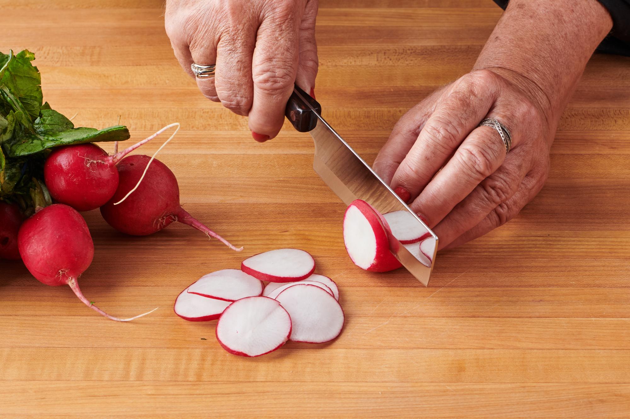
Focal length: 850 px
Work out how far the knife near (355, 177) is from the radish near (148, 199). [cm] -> 12.7 centimetres
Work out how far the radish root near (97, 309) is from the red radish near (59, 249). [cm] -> 4.0 centimetres
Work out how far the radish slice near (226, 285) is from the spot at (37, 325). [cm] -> 11.0 centimetres
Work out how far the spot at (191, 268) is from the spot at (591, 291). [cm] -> 24.1 centimetres
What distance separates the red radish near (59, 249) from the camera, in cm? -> 47.8 centimetres
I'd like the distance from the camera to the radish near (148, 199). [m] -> 0.517 metres
